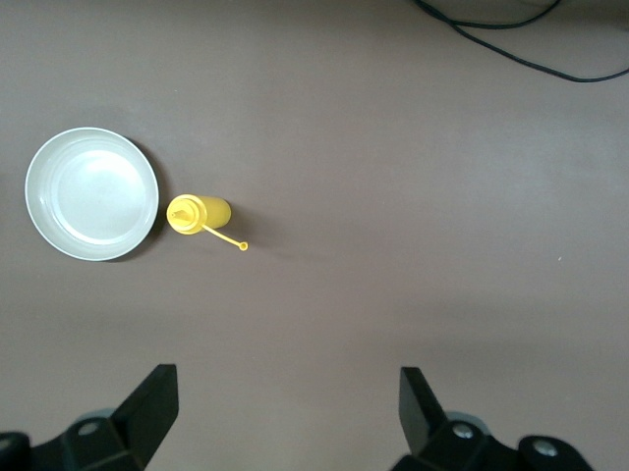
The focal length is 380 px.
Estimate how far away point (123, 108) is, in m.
0.577
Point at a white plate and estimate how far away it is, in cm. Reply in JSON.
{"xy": [92, 195], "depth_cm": 58.2}
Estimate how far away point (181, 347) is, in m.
0.611
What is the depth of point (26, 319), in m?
0.606
